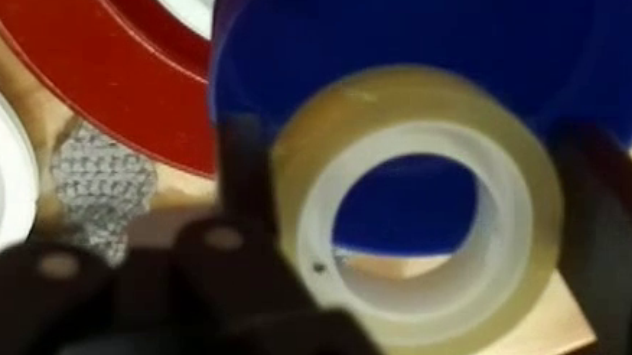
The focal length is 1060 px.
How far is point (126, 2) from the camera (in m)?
0.36
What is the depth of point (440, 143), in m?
0.16
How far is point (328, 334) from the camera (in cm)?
10.0
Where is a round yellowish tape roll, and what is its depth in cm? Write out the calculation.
Pixel: (396, 111)
Edges: (297, 114), (534, 302)
Size in pixels = √((534 - 297)² + (302 - 114)²) = 303 px
Real size ≈ 4.8 cm
Distance = focal length · real size / size in pixels = 1060 · 4.8 / 303 = 16.8 cm
